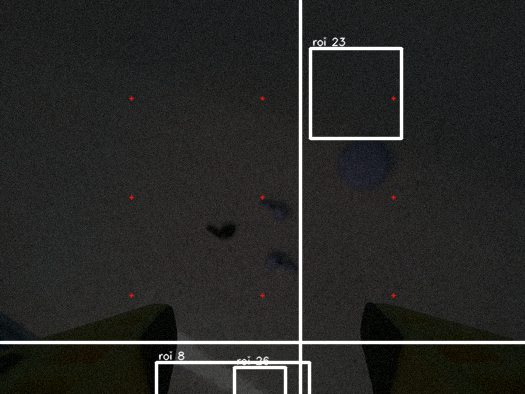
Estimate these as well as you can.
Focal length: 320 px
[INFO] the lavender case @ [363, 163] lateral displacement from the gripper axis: 93 millimeters right.
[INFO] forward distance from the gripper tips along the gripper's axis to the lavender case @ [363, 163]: 222 millimeters.
